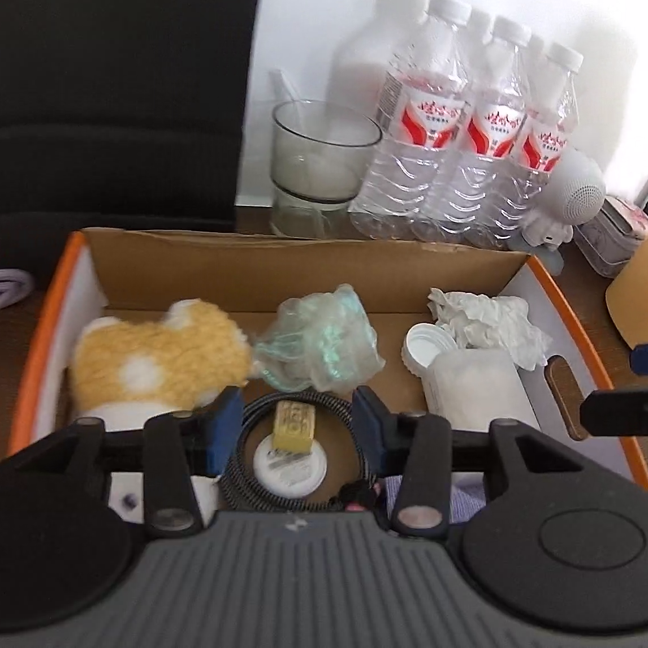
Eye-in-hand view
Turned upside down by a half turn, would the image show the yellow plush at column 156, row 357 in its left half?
No.
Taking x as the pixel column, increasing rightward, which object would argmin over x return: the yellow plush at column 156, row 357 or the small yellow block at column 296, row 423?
The yellow plush.
